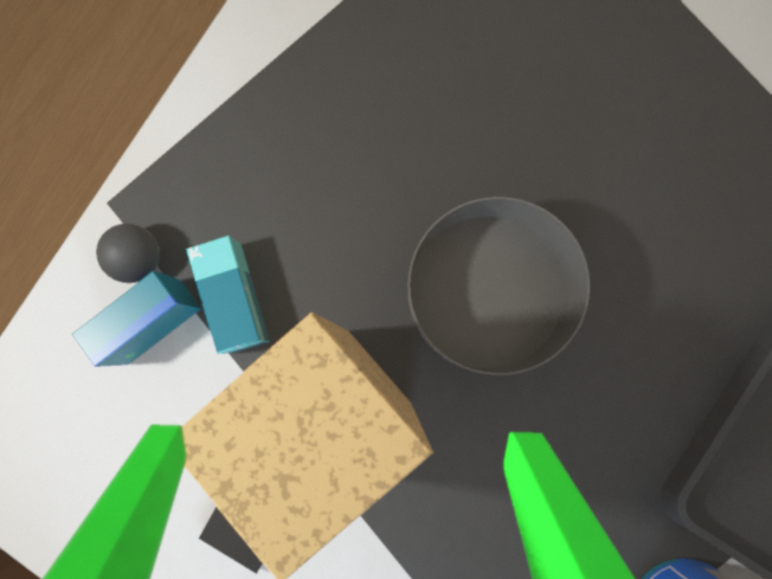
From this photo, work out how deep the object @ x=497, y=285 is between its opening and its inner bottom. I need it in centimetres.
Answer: 4 cm
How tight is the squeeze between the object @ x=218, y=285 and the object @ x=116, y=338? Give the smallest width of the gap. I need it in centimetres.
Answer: 1 cm
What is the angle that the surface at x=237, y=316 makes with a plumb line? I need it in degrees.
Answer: 90 degrees
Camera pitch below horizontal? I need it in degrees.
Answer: 84 degrees
